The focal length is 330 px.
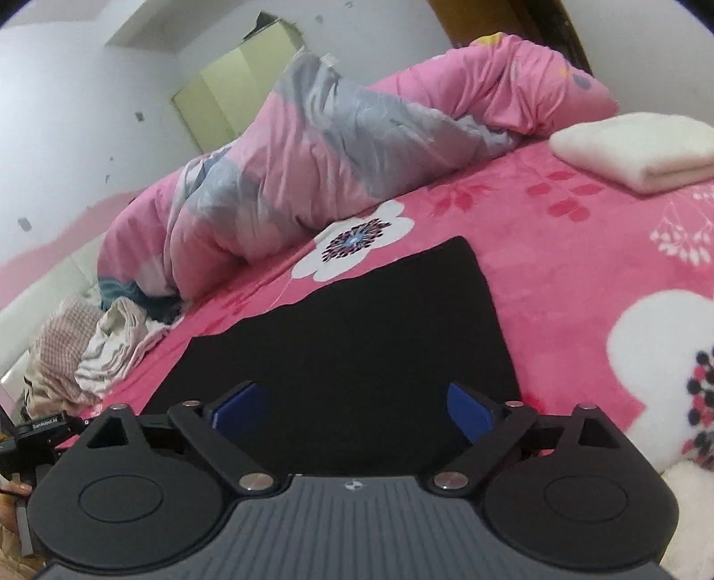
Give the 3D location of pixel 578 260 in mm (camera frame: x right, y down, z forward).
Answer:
(204, -42, 253)

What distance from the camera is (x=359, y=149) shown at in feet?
2.049

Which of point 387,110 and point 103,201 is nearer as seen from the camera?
point 387,110

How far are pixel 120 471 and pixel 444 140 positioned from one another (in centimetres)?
67.3

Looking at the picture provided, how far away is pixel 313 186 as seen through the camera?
2.127 ft

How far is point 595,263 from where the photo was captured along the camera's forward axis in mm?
236

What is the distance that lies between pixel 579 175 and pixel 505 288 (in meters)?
0.310

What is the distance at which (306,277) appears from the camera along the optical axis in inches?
22.15

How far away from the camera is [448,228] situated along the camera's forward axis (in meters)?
0.454

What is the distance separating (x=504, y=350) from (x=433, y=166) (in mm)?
514

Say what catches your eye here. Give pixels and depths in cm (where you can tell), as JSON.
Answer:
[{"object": "dark rectangle", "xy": [357, 330], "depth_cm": 32.8}, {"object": "folded cream towel", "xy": [638, 147]}]

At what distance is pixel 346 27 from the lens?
6.275ft

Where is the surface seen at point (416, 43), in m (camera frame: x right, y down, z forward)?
(0.467, -1.984, 1.908)

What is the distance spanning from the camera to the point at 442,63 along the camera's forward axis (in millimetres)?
591

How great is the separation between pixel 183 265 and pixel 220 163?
24.0 centimetres

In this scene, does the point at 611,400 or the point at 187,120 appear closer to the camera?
the point at 611,400

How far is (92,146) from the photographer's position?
1293mm

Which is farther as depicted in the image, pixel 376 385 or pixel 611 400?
pixel 376 385
